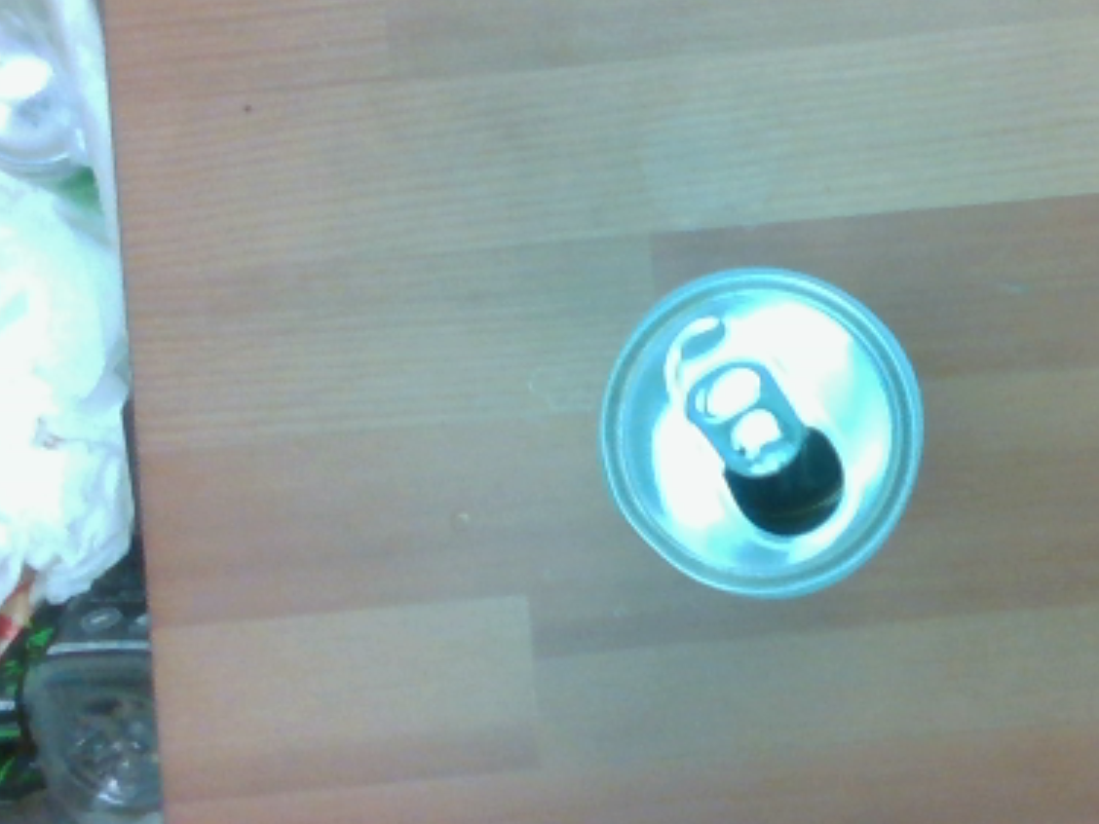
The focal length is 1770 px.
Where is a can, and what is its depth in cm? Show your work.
Position in the image: (761, 404)
Edges: (690, 575), (834, 287)
Span in pixels = √((834 - 690)² + (575 - 287)²) = 322 px
Physical span ≈ 5.5 cm
Depth = focal length · physical span / span in pixels = 1770 · 5.5 / 322 = 30.2 cm
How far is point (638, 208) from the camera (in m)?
0.43
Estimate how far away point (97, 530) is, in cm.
60.1
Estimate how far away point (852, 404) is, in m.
0.30
